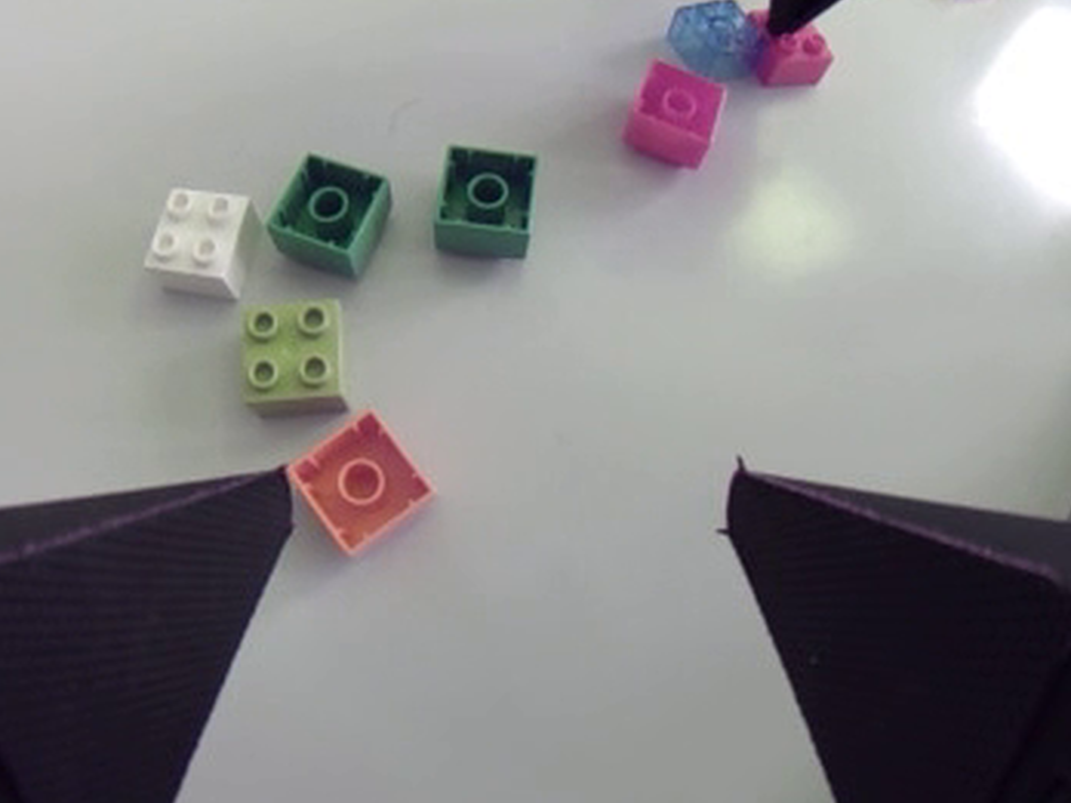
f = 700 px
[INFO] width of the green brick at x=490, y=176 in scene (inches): 1.2
